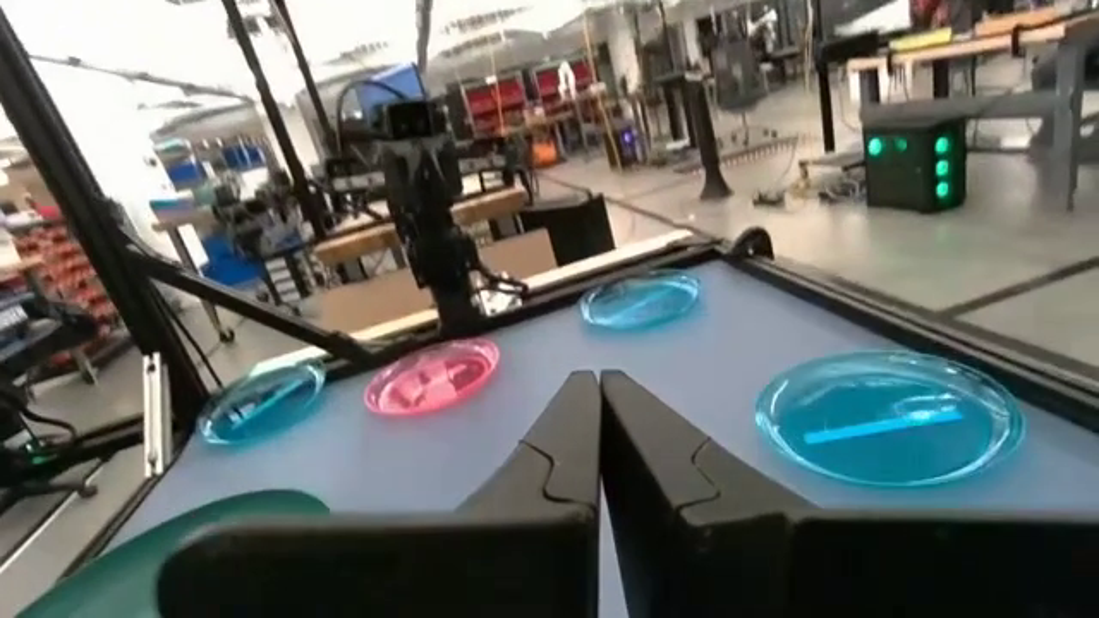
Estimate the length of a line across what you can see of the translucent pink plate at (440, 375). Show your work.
Real size ≈ 15.4 cm
Opposite edges: (364, 402), (498, 357)
Size in the image = √((498 − 364)² + (402 − 357)²) = 141 px
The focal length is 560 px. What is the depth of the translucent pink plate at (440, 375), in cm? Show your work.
Depth = focal length × real size ÷ size in the image = 560 × 15.4 ÷ 141 = 61.2 cm
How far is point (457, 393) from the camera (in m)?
0.579
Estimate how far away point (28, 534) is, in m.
2.358
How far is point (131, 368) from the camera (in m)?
3.632
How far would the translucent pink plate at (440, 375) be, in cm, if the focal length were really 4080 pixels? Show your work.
Depth = focal length × real size ÷ size in the image = 4080 × 15.4 ÷ 141 = 445.6 cm
